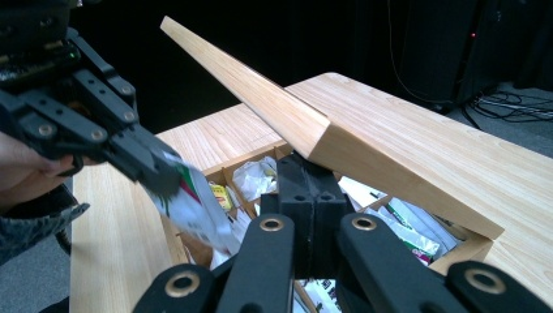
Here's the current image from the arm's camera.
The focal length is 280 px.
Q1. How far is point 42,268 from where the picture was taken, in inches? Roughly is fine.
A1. 45 inches.

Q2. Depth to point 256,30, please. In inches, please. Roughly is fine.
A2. 46 inches.

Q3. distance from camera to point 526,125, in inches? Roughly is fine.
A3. 61 inches.

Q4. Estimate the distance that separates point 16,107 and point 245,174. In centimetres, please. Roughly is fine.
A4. 22 centimetres.

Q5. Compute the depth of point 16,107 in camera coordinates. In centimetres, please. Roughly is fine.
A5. 14 centimetres.

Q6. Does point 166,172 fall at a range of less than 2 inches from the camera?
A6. No.

